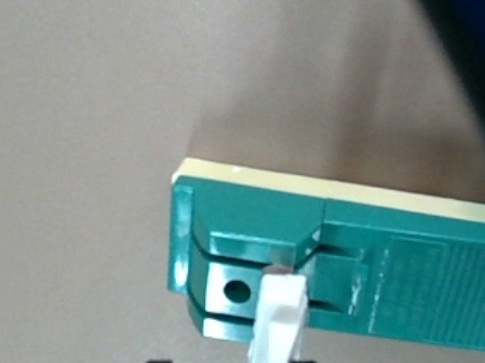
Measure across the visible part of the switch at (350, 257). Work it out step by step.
True span ≈ 5.0 cm
Edges: (338, 330), (362, 185)
Apparent span = √((362 − 338)² + (330 − 185)²) = 147 px
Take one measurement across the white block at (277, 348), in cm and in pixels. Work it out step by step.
True span ≈ 1.3 cm
Edges: (249, 343), (295, 352)
Apparent span = √((295 − 249)² + (352 − 343)²) = 47 px
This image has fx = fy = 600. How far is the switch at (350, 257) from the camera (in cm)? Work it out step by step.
Distance = focal length × true span / apparent span = 600 × 5.0 / 147 = 20.4 cm
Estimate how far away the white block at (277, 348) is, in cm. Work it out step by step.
Distance = focal length × true span / apparent span = 600 × 1.3 / 47 = 16.6 cm
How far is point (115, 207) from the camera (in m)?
0.234
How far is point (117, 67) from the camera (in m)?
0.211
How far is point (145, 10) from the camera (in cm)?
20.2
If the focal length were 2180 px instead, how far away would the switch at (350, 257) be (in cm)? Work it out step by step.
Distance = focal length × true span / apparent span = 2180 × 5.0 / 147 = 74.1 cm
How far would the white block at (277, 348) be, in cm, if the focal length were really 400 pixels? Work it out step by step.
Distance = focal length × true span / apparent span = 400 × 1.3 / 47 = 11.1 cm
